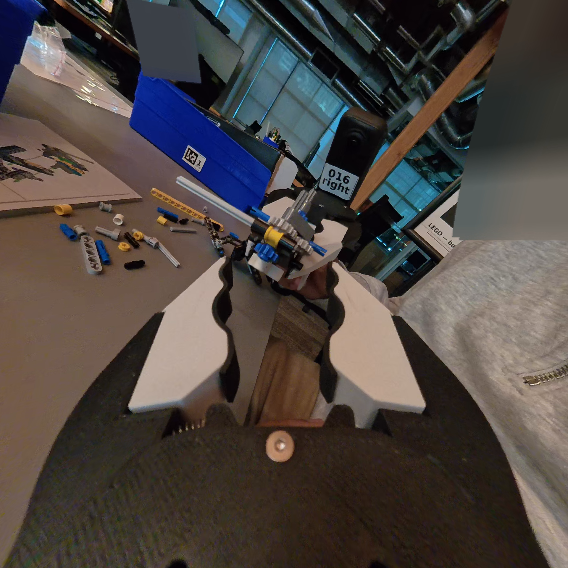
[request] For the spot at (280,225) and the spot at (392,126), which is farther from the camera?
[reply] spot at (392,126)
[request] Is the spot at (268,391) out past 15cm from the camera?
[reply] yes
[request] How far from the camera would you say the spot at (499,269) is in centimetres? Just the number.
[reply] 22.2
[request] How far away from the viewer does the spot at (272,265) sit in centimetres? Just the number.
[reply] 14.4
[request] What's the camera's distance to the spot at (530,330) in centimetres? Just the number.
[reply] 17.9
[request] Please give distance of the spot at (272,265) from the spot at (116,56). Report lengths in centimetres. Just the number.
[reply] 284.9
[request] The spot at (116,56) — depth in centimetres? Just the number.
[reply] 190.2
